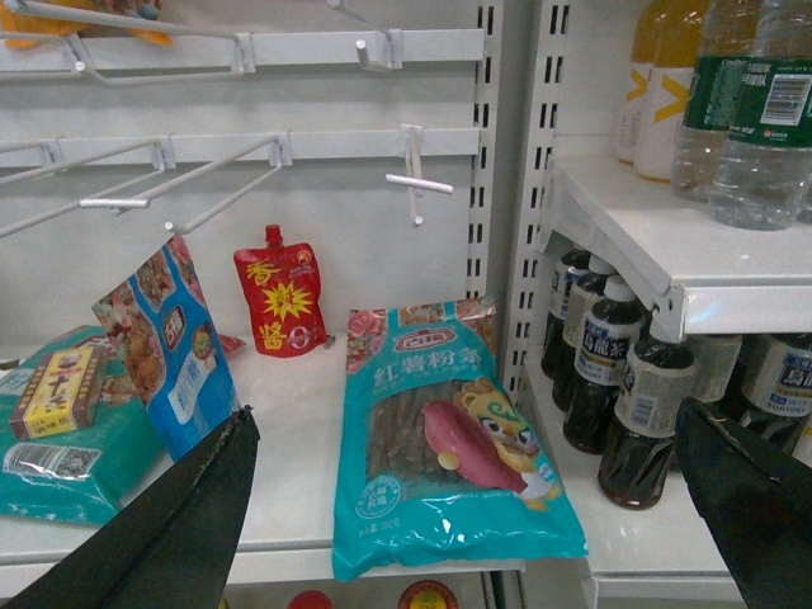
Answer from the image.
(1) For this image, determine the depth of the snack bag located at (x=447, y=476). (Unit: centimeters) Round it. Just the number.
Solution: 43
